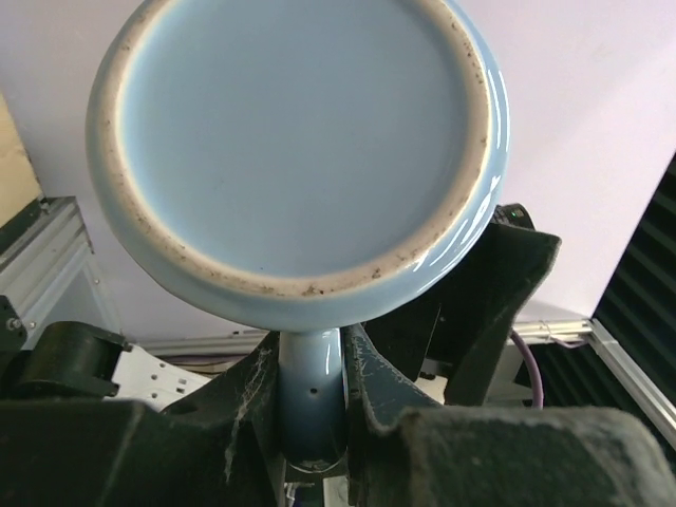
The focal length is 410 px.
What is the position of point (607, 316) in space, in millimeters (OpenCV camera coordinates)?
(1495, 335, 2300)

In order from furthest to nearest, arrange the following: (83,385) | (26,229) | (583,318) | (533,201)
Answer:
(583,318) → (533,201) → (26,229) → (83,385)

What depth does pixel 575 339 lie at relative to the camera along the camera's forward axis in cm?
82.4

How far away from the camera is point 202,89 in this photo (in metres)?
0.095

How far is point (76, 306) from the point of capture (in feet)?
2.001

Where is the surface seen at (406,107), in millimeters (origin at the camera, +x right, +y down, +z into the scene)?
(15, -35, 95)

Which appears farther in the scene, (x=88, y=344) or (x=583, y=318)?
(x=583, y=318)

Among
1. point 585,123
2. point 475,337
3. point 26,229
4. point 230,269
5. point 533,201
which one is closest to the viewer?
point 230,269

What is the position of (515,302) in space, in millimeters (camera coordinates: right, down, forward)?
(74, 20, 176)

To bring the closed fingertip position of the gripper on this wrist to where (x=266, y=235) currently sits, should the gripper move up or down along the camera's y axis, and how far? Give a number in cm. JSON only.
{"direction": "up", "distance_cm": 3.0}

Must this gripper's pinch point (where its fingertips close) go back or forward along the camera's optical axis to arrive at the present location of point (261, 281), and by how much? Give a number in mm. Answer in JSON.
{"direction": "back", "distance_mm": 63}

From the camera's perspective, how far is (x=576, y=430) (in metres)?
0.033

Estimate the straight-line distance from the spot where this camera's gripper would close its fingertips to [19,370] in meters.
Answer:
0.353

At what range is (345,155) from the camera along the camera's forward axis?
3.63 inches

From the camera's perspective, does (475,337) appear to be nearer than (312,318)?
No

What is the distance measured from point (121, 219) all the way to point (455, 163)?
7.4cm

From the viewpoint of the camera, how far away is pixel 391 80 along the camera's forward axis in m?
0.096

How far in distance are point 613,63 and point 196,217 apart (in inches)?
25.74

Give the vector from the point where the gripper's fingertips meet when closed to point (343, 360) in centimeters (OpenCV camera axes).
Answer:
(0.8, 0.1, -4.6)

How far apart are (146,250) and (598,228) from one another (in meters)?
0.780

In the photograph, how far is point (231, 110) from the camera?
0.094 metres

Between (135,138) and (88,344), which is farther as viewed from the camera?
(88,344)

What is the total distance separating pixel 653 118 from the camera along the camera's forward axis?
1.942ft

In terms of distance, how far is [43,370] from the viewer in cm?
34.9

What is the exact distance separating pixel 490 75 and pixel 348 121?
0.036m

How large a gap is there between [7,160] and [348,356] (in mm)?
562

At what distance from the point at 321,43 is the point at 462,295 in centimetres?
16.0
